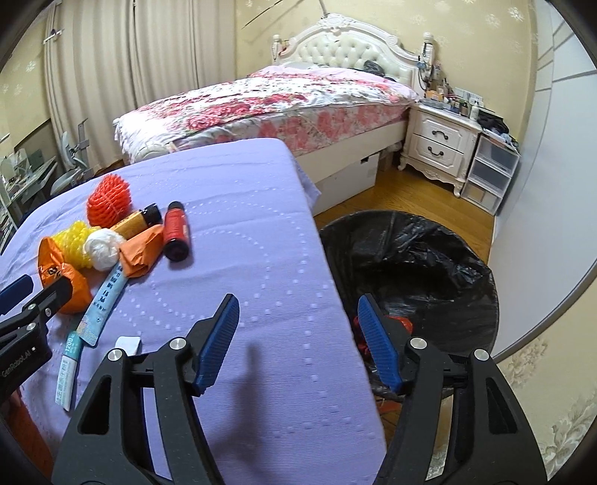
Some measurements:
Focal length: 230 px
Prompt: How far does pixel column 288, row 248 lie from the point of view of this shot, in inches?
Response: 7.3 inches

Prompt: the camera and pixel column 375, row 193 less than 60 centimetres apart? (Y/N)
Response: N

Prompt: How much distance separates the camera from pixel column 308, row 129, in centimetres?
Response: 80.4 centimetres

